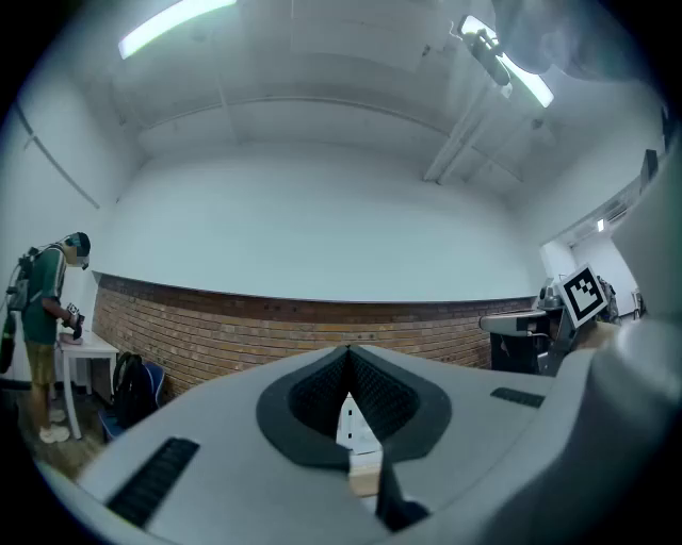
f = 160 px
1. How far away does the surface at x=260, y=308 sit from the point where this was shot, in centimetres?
102.7
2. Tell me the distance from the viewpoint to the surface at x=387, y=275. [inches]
44.9
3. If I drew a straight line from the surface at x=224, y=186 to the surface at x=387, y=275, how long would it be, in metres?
1.579
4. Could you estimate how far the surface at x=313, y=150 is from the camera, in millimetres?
1471
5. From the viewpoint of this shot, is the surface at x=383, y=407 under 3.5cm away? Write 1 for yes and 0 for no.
0
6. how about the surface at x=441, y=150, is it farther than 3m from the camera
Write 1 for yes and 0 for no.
0
